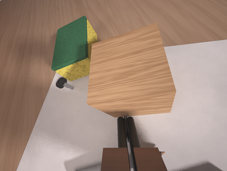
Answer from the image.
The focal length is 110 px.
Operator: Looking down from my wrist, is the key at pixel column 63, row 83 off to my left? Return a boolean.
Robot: True
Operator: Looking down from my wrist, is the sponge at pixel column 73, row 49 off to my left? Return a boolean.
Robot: True
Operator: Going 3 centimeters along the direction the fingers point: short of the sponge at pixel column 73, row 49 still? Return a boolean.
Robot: True
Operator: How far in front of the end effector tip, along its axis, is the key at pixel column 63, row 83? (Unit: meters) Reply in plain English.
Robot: For the fingertips to be even with the key at pixel column 63, row 83, the arm must advance 0.074 meters.
